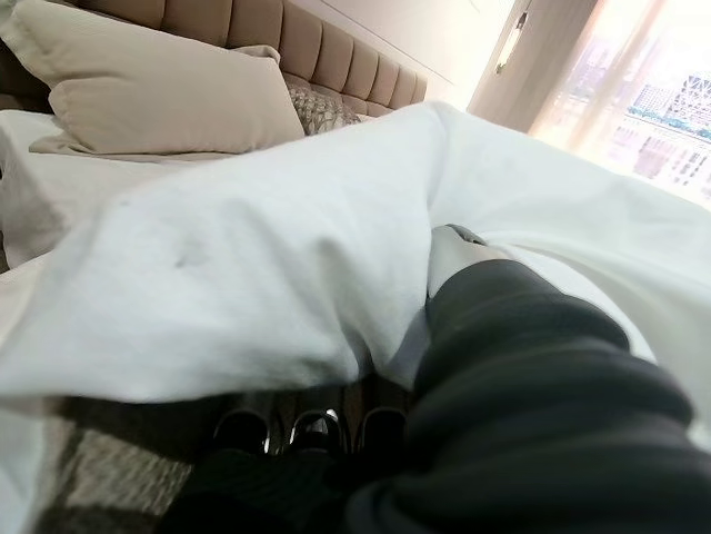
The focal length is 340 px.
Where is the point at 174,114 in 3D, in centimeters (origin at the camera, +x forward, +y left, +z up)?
(69.4, 34.6, 32.3)

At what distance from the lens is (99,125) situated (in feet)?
2.01

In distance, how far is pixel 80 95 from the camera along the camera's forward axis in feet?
2.05

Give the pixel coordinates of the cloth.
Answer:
(254, 278)

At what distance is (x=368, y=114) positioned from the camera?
5.193ft

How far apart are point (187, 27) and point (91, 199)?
67.2 centimetres

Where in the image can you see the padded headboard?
(322, 50)

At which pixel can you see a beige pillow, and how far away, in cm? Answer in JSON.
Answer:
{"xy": [154, 78], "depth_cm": 68.3}

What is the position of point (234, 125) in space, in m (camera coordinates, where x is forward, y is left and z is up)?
(0.797, 0.258, 0.346)

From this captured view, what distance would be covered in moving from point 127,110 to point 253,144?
0.892 ft

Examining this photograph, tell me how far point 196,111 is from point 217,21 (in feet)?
1.33

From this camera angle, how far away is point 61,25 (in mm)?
641

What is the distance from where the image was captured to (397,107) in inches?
67.54

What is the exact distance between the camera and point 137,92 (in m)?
0.65

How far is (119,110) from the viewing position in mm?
631

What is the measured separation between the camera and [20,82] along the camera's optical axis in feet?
2.23
